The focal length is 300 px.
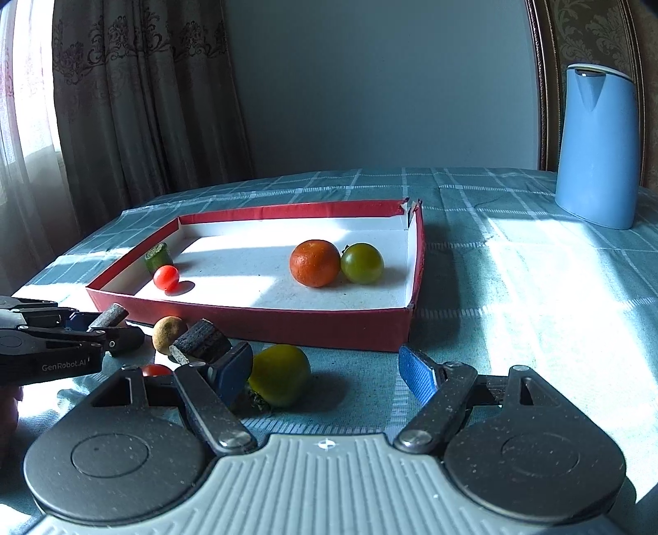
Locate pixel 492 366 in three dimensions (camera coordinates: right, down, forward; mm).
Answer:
(101, 56, 160)

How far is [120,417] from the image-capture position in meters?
0.06

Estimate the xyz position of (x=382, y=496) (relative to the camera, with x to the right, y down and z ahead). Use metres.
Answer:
(0.010, 0.038, 0.042)

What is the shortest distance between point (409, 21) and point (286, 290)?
1.09 m

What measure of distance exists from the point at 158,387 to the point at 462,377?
89 millimetres

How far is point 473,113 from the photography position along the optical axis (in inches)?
34.18

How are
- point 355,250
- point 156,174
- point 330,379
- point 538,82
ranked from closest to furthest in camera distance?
point 330,379 → point 355,250 → point 538,82 → point 156,174

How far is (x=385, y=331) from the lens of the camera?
0.18 m

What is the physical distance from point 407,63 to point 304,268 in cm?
102.1

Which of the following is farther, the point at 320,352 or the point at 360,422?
the point at 320,352

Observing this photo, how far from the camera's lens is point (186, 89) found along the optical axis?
104.3cm

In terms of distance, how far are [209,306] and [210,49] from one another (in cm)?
143.9

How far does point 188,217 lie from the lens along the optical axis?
40.4cm

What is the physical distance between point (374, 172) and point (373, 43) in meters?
0.70

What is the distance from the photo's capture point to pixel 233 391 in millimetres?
102

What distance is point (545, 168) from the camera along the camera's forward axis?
0.74 meters

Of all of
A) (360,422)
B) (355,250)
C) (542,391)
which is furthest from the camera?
(355,250)

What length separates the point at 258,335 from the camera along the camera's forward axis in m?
0.21

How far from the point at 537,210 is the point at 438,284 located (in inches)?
10.26

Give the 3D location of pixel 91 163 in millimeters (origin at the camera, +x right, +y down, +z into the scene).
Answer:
(-800, -379, 779)

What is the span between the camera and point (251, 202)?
1.714 feet

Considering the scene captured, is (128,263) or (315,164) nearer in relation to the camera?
(128,263)
